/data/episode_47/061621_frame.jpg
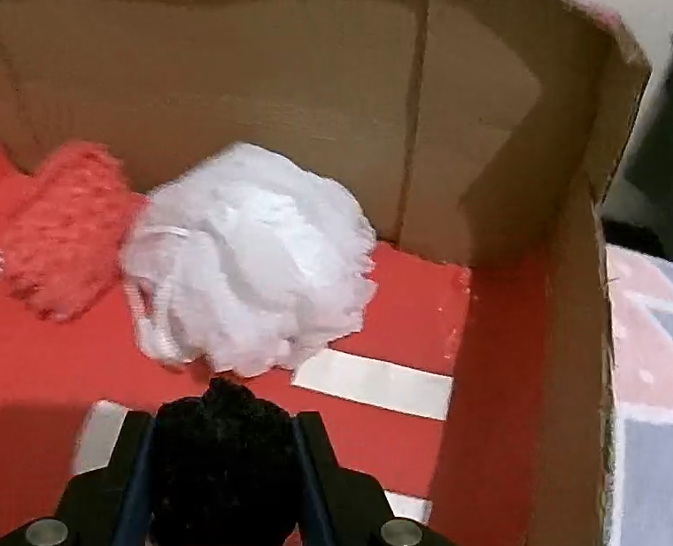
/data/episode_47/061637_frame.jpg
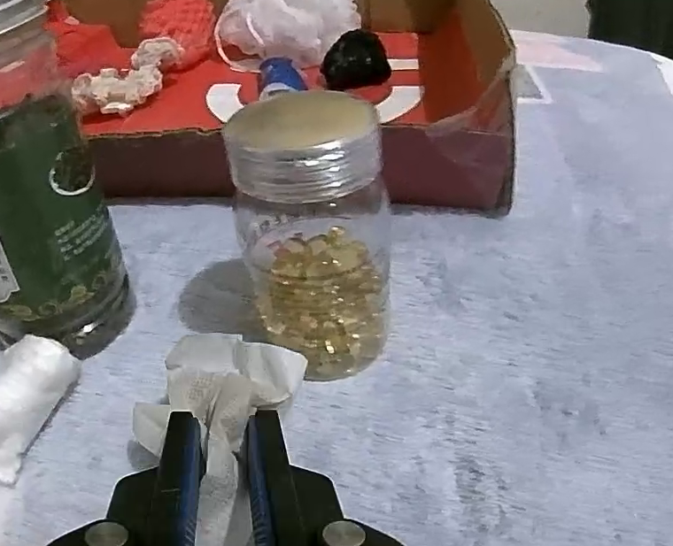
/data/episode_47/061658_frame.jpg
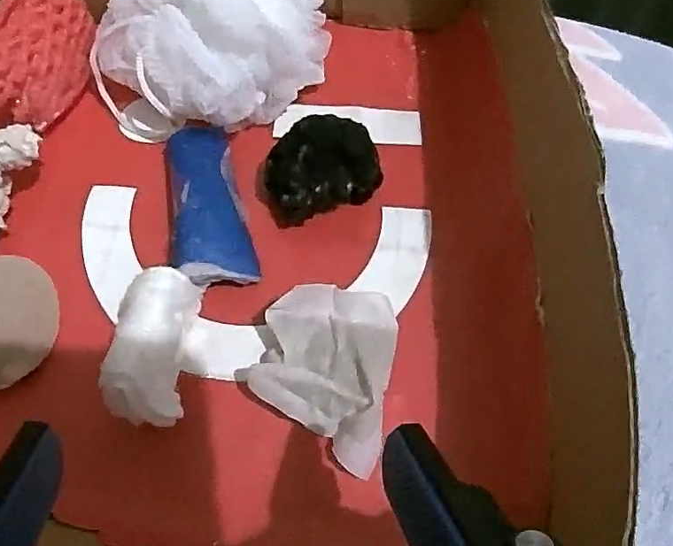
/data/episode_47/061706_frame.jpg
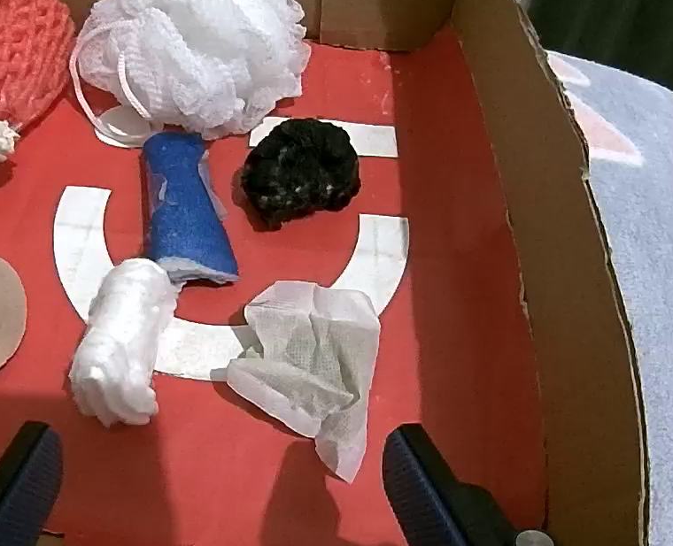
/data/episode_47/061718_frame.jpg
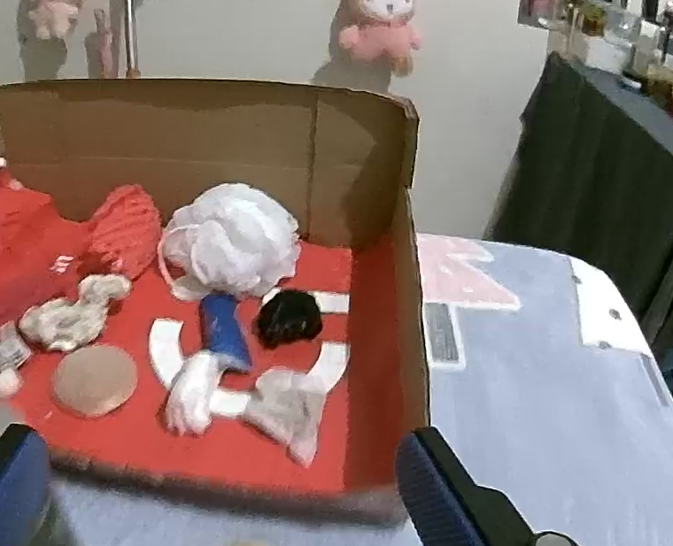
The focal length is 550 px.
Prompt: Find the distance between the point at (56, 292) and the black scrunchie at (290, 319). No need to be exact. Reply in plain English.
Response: Roughly 170 mm in a straight line.

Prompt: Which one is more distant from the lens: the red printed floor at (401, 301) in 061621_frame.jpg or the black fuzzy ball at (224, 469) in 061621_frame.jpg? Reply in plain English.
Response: That would be the red printed floor.

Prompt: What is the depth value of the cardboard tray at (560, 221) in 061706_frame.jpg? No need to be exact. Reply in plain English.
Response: Around 145 mm.

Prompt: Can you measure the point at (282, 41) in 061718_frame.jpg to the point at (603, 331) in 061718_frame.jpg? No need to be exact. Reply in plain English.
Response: approx 1027 mm

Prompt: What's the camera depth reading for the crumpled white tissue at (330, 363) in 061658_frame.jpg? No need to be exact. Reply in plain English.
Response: I'd estimate 165 mm.

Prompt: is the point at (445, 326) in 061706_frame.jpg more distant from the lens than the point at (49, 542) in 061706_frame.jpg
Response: Yes.

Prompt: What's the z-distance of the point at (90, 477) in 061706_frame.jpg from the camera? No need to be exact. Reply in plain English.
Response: Around 141 mm.

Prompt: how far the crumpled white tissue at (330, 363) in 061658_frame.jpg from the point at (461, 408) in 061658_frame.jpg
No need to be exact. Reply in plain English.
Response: roughly 47 mm

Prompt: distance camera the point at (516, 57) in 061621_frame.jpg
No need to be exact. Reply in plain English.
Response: About 181 mm from the camera.

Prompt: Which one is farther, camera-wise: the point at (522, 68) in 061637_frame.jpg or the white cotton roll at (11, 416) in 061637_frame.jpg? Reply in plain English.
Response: the point at (522, 68) in 061637_frame.jpg

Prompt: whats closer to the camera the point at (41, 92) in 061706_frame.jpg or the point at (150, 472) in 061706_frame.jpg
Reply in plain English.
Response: It looks like the point at (150, 472) in 061706_frame.jpg is nearer.

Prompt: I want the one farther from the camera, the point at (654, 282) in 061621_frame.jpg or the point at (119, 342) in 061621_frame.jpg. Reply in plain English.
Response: It would be the point at (654, 282) in 061621_frame.jpg.

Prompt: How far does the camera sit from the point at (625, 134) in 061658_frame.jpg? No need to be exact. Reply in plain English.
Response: Depth: 245 mm.

